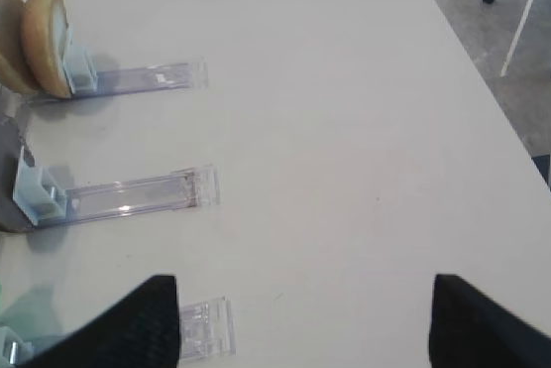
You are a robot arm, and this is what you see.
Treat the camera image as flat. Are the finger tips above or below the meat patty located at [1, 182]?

below

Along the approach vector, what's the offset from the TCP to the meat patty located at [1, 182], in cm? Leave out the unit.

16.6

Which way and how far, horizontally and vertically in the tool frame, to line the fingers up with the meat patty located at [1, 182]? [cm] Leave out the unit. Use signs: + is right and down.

[-17.6, 2.3]

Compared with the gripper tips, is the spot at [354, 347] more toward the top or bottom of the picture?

bottom

